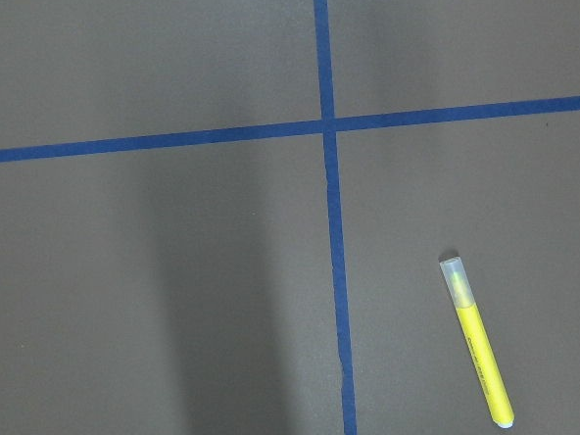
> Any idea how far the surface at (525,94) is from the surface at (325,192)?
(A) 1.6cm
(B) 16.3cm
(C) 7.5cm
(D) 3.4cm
(B) 16.3cm
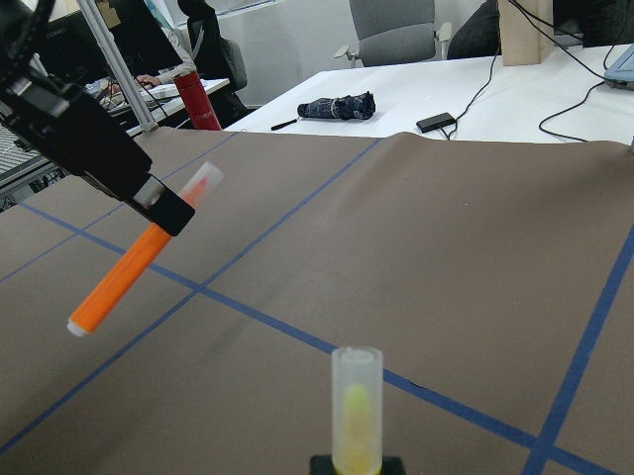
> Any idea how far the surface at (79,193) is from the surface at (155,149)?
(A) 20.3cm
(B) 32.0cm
(A) 20.3cm
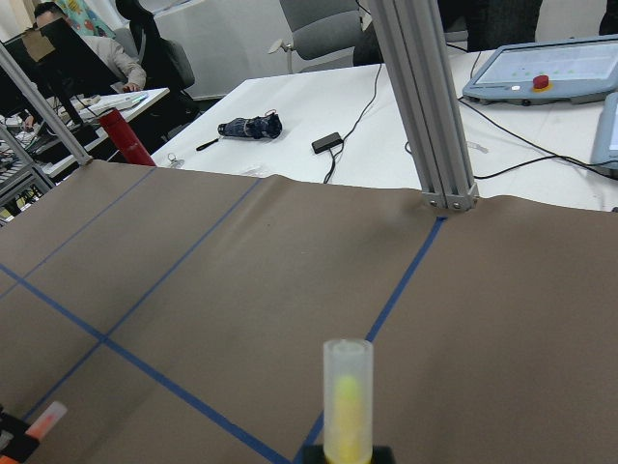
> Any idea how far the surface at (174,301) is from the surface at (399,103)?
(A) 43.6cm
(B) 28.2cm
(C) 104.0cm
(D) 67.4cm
(A) 43.6cm
